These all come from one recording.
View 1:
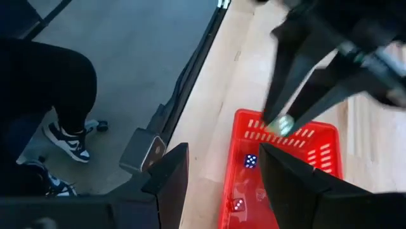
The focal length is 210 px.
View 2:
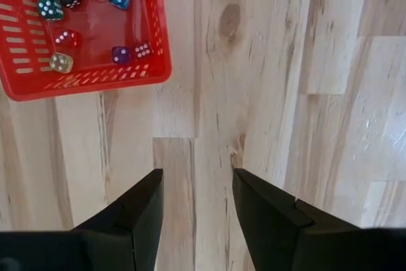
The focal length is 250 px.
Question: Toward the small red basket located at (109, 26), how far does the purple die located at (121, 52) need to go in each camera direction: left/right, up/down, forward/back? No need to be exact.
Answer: 0.01 m left, then 0.02 m up, then 0.00 m forward

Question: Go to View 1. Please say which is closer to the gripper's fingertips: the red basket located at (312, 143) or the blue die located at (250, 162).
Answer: the blue die

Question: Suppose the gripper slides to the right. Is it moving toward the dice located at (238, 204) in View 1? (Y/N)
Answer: Y

